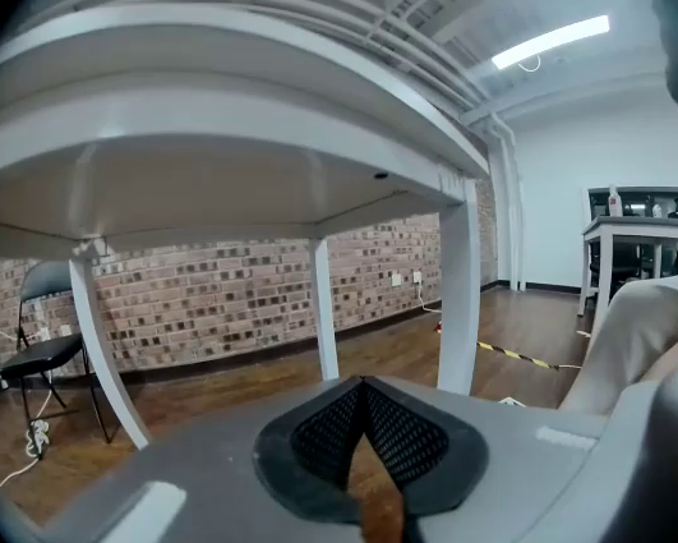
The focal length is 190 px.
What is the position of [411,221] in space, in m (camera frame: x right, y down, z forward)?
(0.640, -0.452, 1.617)

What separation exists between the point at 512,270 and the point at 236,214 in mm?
3164

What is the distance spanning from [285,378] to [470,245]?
1046 mm

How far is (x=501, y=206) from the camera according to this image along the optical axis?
2.298 metres

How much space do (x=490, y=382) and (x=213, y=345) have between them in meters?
1.499

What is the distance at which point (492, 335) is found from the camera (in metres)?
1.083

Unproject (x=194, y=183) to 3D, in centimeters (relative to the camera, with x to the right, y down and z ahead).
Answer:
(-17.9, -10.9, 20.1)

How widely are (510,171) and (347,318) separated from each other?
2972mm

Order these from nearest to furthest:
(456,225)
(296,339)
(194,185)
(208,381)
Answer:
(194,185) < (456,225) < (208,381) < (296,339)

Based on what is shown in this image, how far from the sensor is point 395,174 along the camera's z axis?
170 mm

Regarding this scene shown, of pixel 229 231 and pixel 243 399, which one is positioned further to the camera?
pixel 243 399

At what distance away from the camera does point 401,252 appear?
157.6 cm

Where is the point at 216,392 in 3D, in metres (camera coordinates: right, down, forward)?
(-0.646, 0.610, 0.810)

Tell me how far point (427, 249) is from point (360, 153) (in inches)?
69.85

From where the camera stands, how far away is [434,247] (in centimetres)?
176.5

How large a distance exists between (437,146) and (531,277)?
3055mm

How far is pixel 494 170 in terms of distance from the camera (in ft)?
7.530

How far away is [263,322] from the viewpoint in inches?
44.59

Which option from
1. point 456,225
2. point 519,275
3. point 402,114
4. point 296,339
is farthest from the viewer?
point 519,275

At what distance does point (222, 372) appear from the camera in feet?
3.278

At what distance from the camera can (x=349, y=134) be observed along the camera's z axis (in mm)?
136

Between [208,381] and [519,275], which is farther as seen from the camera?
[519,275]
